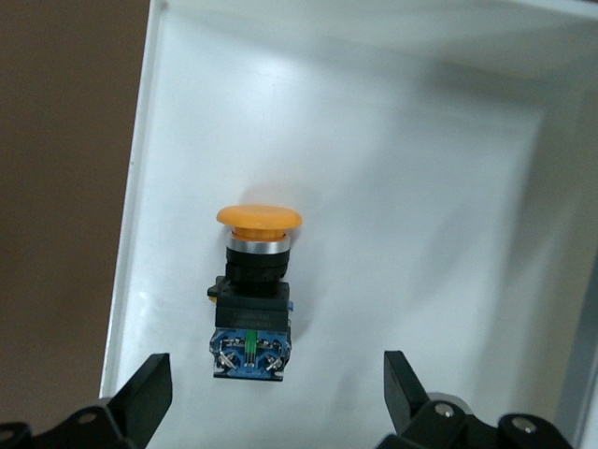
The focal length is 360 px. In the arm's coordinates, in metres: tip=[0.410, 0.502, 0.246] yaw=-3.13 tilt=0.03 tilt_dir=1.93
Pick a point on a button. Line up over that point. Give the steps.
Button: at (255, 290)
Spot straight below the gripper: (279, 339)
Offset right in the image ≈ -0.012 m
Offset up in the image ≈ 0.022 m
Image right, in the arm's axes = (cos(yaw), sin(yaw)) = (cos(-3.13), sin(-3.13)) = (-1.000, -0.012)
Image up, in the arm's axes = (-sin(yaw), cos(yaw)) = (0.012, -1.000)
Move = offset right × image right + offset up × image up = -0.012 × (-1.000, -0.012) + 0.022 × (0.012, -1.000) = (0.012, -0.022) m
Target = tip + move = (0.410, 0.502) + (0.012, -0.022) = (0.422, 0.480) m
Distance to move = √(0.012² + (-0.022)²) = 0.025 m
Lined up before the move (within 0.02 m)? 0.025 ≥ 0.02, so no
